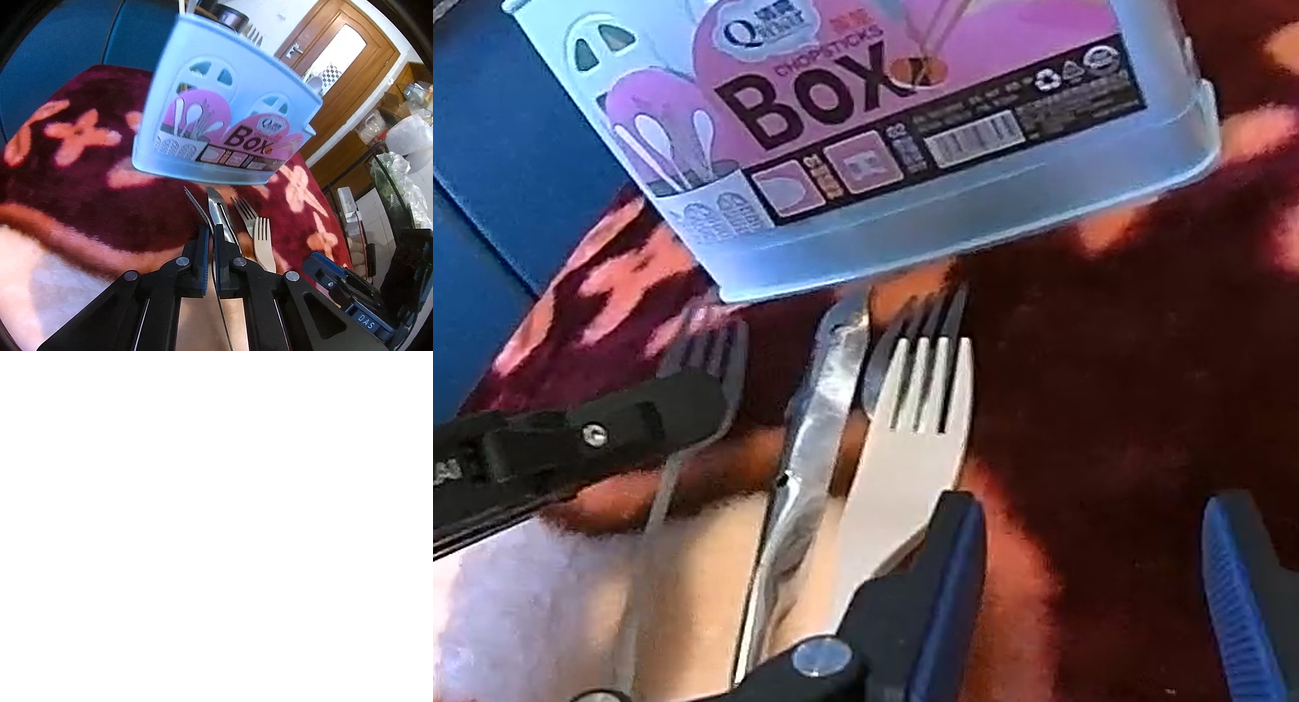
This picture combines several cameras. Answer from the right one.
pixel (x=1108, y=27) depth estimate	17 cm
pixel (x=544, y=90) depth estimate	63 cm
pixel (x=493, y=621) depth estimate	23 cm
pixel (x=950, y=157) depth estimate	21 cm
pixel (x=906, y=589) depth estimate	10 cm
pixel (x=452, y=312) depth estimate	66 cm
